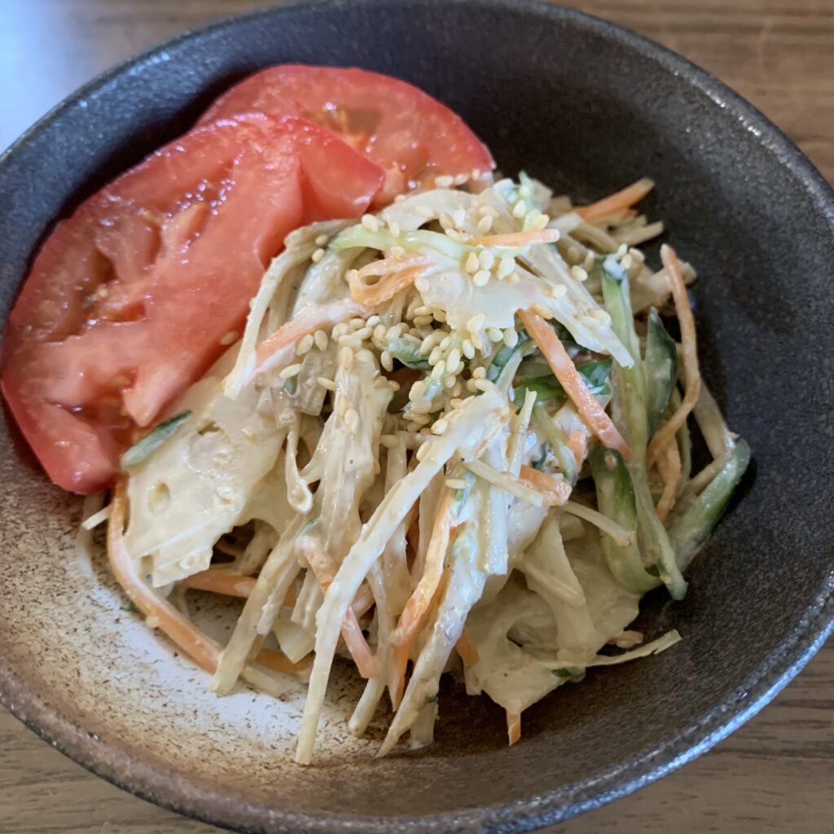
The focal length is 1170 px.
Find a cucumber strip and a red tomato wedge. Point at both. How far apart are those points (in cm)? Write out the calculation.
Cucumber strip: at (637, 428), depth ≈ 19.1 cm
Red tomato wedge: at (366, 119), depth ≈ 21.0 cm
Gap across the image ≈ 7.1 cm
Depth gap = 21.0 - 19.1 = 1.9 cm
Total distance = √(gap across the image² + depth gap²) = √(7.1² + 1.9²) = 7.3 cm
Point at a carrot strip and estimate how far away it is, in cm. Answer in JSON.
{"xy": [687, 357], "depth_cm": 19.9}
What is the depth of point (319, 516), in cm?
18.1
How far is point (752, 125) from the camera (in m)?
0.198
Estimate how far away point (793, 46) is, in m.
0.258
